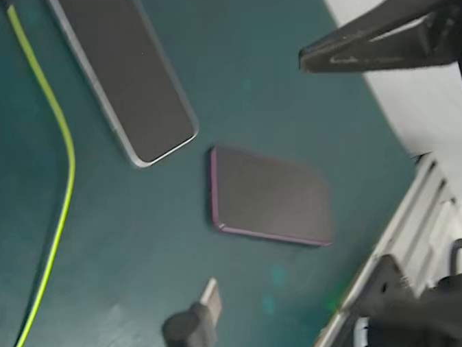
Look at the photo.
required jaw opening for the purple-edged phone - 7.6 centimetres
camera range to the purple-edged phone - 42.5 centimetres
